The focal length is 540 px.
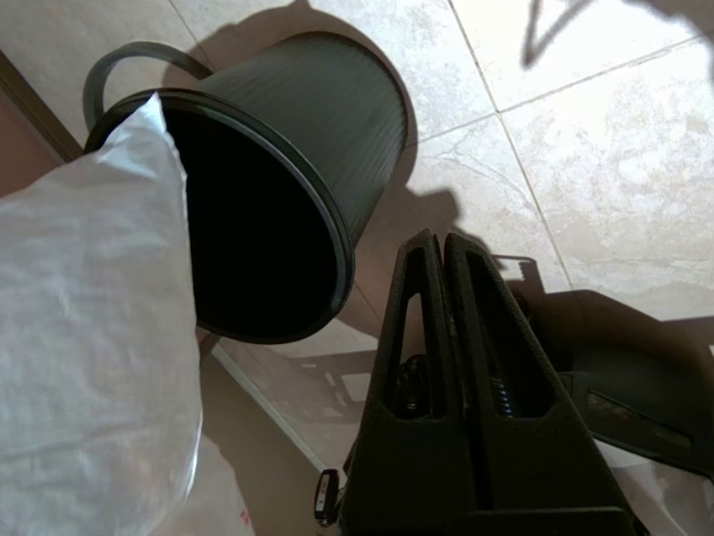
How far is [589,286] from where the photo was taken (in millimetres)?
698

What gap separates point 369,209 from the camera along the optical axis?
1.725 feet

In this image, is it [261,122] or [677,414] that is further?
[677,414]

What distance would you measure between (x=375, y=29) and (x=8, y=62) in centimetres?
57.6

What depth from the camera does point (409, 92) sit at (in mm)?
633

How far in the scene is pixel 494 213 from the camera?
689mm

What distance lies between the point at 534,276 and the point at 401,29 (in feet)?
1.174

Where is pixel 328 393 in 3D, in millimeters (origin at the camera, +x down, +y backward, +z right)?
(241, -1059, -53)

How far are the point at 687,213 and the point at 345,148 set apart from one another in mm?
408

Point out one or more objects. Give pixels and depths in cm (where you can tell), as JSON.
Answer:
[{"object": "grey ring", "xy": [114, 56]}, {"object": "black bin", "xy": [300, 161], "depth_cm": 41.3}]

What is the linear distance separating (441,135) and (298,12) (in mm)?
216

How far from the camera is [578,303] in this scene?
722 mm

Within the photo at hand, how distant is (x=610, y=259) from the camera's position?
662mm

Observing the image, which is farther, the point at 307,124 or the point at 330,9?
the point at 330,9

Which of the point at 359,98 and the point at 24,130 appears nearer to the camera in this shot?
the point at 359,98

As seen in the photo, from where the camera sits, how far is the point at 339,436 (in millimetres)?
1137

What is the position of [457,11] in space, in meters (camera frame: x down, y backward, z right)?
(-0.268, -0.559, 0.105)

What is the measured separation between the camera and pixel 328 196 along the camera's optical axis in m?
0.424
